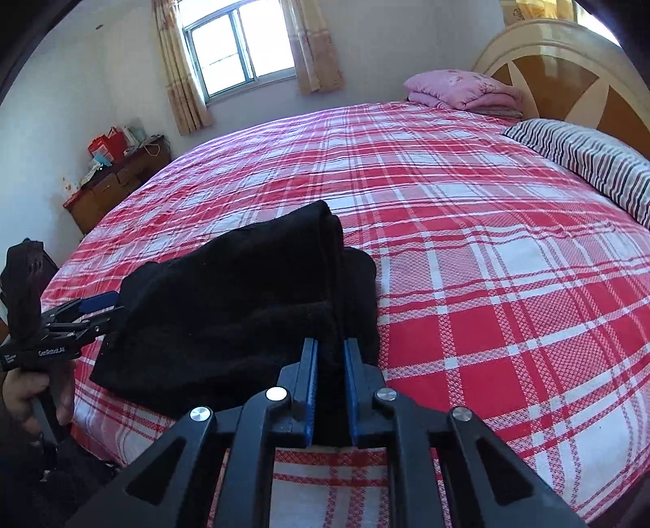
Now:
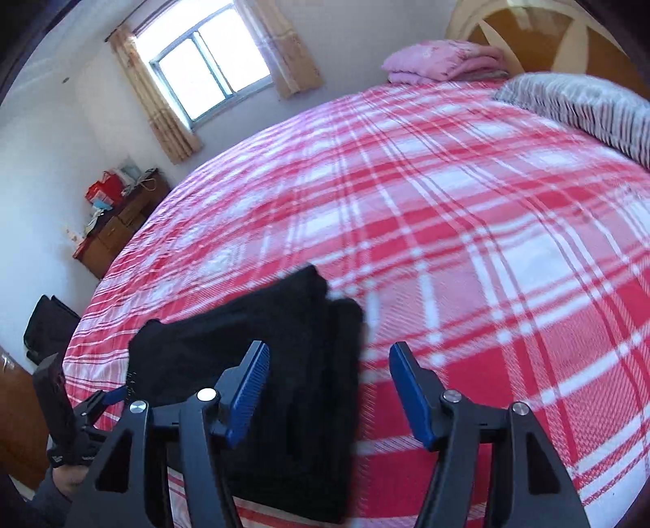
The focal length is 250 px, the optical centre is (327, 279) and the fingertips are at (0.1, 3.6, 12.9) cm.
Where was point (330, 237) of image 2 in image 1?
[345, 215]
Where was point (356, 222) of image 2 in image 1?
[370, 207]
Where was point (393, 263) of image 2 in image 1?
[404, 240]
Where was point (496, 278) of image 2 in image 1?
[489, 262]
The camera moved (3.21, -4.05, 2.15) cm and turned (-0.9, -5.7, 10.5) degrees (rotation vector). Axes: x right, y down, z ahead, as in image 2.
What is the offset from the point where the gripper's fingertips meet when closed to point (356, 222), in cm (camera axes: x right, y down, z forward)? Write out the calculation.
Match in image 1: (370, 207)
Lens distortion: small
With the camera's turn undone = (370, 207) rotated by (0.9, 5.7, -10.5) degrees = (382, 192)
Shift in y = 192 - 222 = -30 px
Pixels from centre = 192 - 279 = -87 px
Depth = (focal length * move down - pixels from centre * move ahead) / shift = (250 * (-4.05) - (-87) * 2.15) / (-30) = (-1012.5 - (-187.05)) / (-30) = -825.45 / (-30) = 27.5 cm
Right of the camera: about 3.3 cm
Down from the camera: about -6.4 cm
Offset = (right, down, depth) - fingertips = (3.3, -6.4, 27.5) - (0.1, 3.6, 12.9) = (3.2, -10.0, 14.6) cm
If I closed now, would that point be between the fingertips? no
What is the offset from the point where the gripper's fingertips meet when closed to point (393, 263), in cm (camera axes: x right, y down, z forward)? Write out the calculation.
Match in image 1: (404, 240)
Lens distortion: small
With the camera's turn undone = (404, 240) rotated by (0.9, 5.7, -10.5) degrees = (423, 218)
Shift in y = 218 - 263 = -45 px
Pixels from centre = 218 - 279 = -61 px
Depth = (focal length * move down - pixels from centre * move ahead) / shift = (250 * (-4.05) - (-61) * 2.15) / (-45) = (-1012.5 - (-131.15)) / (-45) = -881.35 / (-45) = 19.6 cm
Right of the camera: about 5.3 cm
Down from the camera: about -1.3 cm
Offset = (right, down, depth) - fingertips = (5.3, -1.3, 19.6) - (0.1, 3.6, 12.9) = (5.2, -4.9, 6.7) cm
If I closed now, would that point be between the fingertips? no
